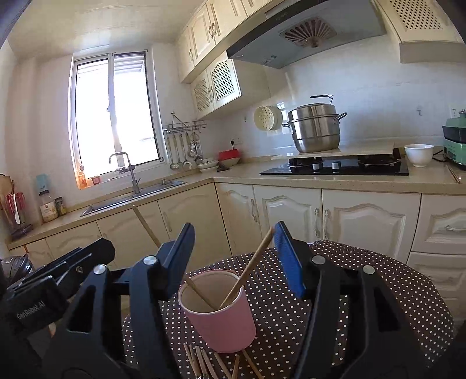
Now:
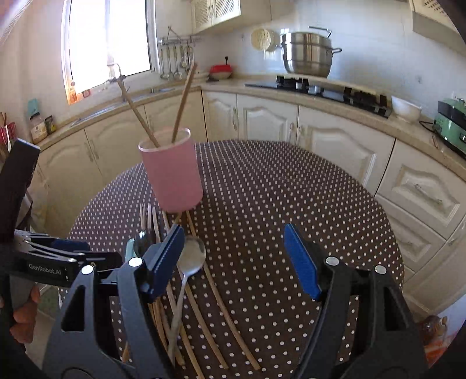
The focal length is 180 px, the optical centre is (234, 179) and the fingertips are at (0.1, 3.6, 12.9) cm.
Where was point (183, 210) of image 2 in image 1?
[238, 350]
